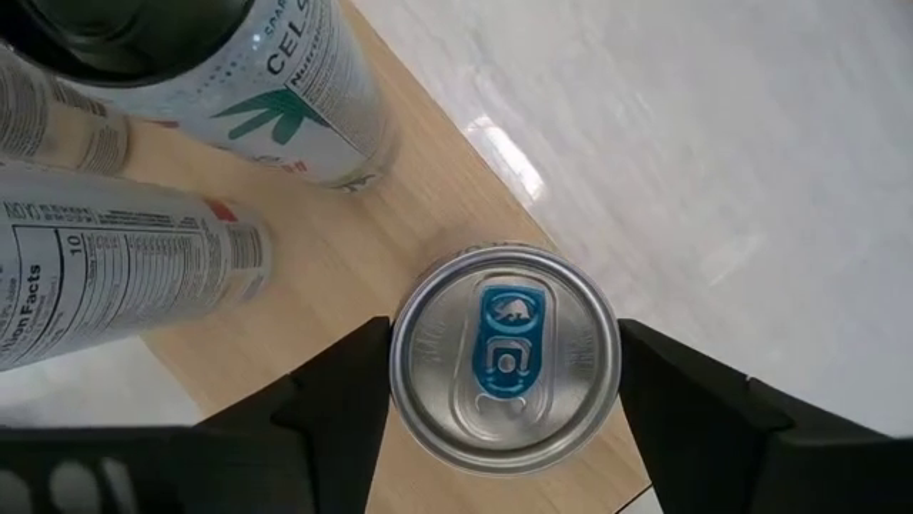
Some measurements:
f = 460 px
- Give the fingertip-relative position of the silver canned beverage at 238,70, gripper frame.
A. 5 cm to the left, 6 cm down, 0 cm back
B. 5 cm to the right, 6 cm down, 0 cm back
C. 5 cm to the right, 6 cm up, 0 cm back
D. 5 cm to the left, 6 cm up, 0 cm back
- D.
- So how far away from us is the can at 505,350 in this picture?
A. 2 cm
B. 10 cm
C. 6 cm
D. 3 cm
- B.
